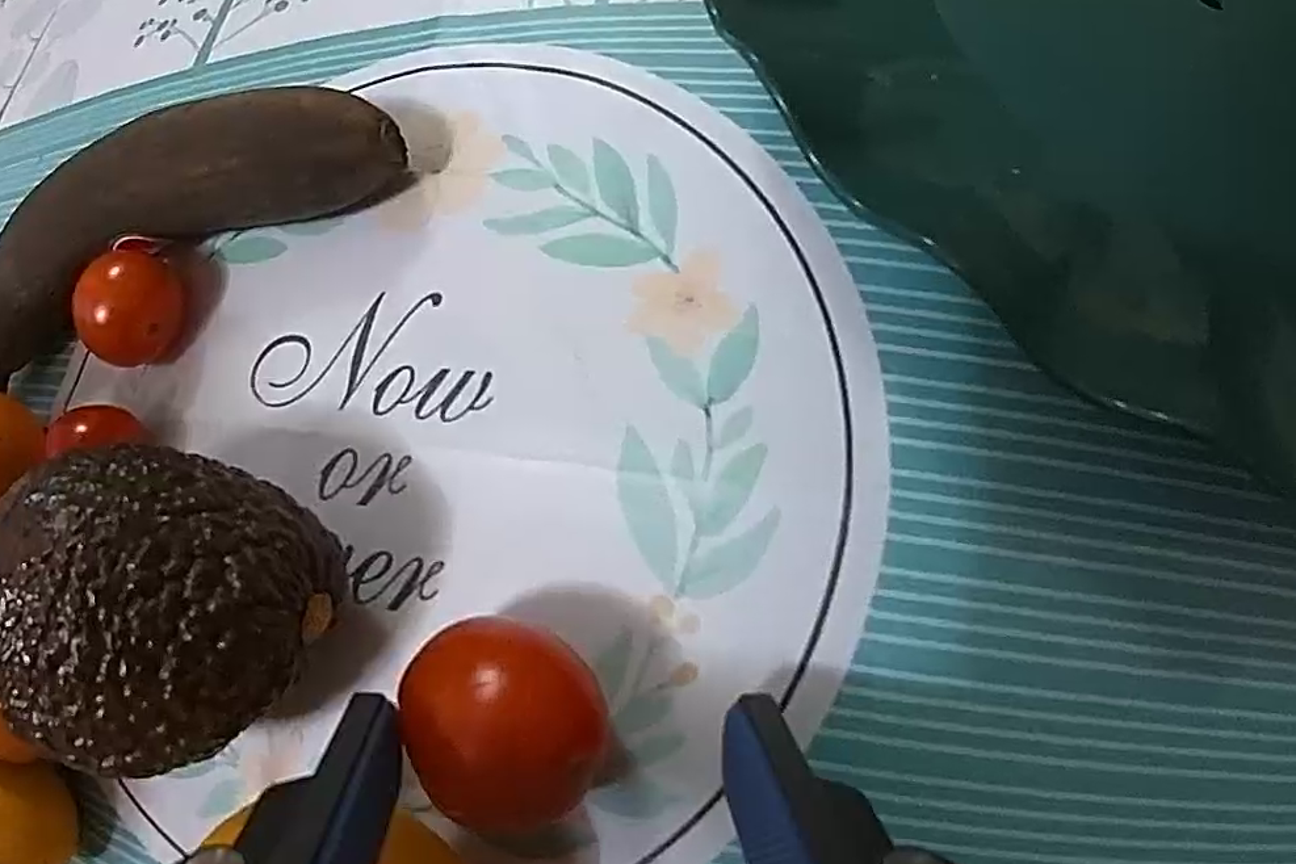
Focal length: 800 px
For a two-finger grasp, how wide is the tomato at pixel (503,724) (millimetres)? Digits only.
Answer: 30
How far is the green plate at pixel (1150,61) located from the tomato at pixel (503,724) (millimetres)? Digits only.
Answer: 181
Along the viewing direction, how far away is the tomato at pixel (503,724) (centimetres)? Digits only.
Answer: 10.8
